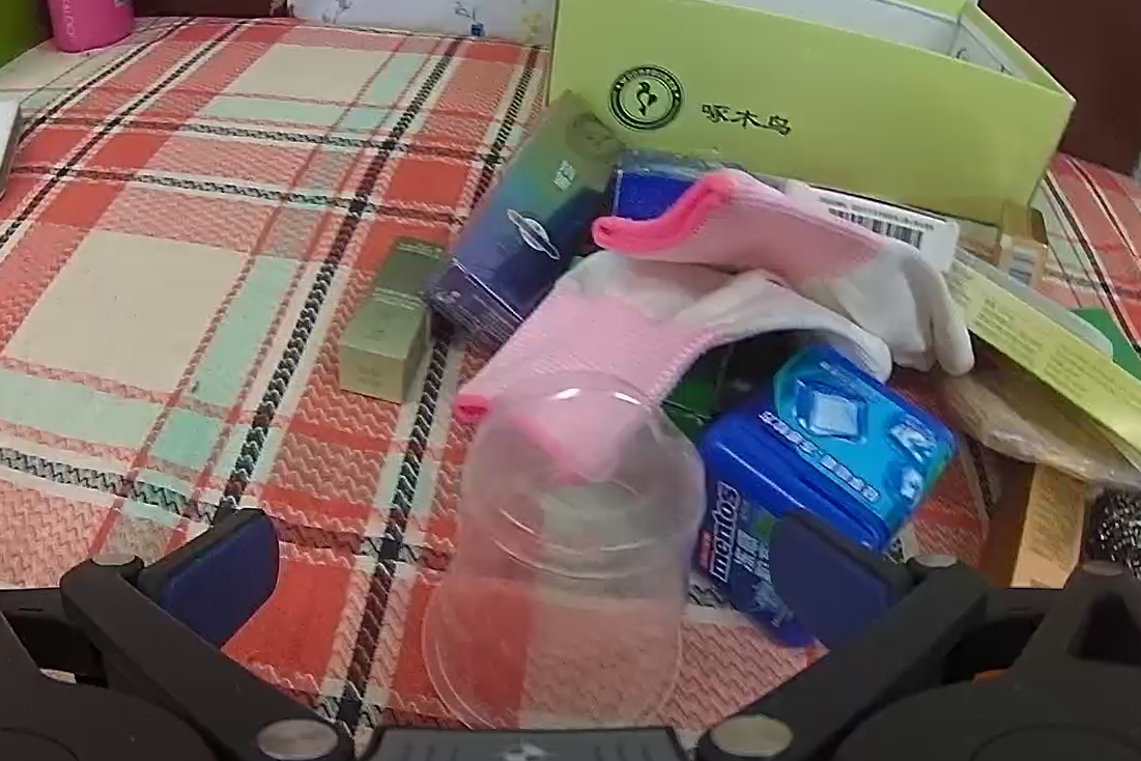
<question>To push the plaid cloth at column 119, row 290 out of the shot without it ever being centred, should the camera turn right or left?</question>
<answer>right</answer>
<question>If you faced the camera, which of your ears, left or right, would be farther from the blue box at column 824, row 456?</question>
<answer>right</answer>
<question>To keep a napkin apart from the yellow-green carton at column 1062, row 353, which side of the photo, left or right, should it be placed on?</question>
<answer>left</answer>
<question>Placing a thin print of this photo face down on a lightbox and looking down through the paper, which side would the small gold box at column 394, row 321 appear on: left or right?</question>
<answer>right</answer>
